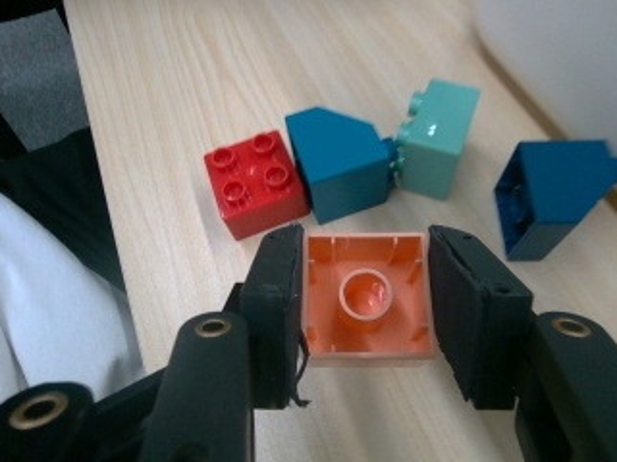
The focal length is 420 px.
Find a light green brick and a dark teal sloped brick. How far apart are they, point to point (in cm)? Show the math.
Light green brick: at (436, 135), depth: about 14.4 cm
Dark teal sloped brick: at (336, 162), depth: about 14.2 cm
Gap across the image: about 3.6 cm
Depth gap = 14.4 - 14.2 = 0.2 cm
Straight-line distance = sqrt(gap across the image^2 + depth gap^2) = sqrt(3.6^2 + 0.2^2) = 3.6 cm
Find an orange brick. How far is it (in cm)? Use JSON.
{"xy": [365, 297], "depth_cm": 10.8}
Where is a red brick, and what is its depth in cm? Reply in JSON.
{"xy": [253, 183], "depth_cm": 15.6}
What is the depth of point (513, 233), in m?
0.147
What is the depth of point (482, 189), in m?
0.168
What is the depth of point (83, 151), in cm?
28.5
